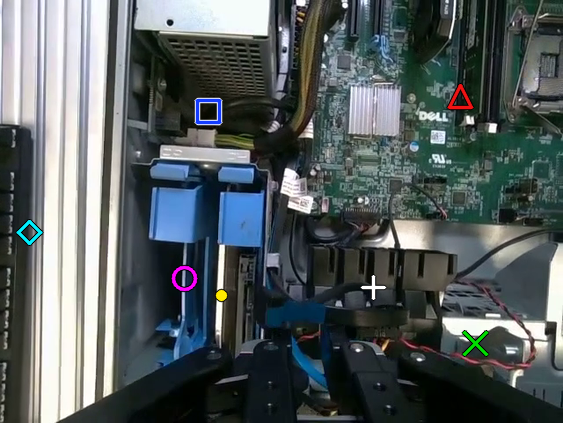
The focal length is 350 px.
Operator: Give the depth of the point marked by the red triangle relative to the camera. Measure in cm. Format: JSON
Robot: {"value_cm": 30.2}
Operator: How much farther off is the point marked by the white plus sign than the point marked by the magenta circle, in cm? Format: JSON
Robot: {"value_cm": 3.8}
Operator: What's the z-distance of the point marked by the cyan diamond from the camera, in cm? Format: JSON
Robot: {"value_cm": 32.5}
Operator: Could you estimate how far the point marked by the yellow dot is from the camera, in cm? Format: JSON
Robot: {"value_cm": 18.0}
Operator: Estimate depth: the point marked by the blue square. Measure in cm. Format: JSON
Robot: {"value_cm": 23.4}
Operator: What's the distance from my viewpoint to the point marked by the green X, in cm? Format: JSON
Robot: {"value_cm": 20.6}
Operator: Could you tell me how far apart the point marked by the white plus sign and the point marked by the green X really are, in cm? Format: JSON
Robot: {"value_cm": 6.7}
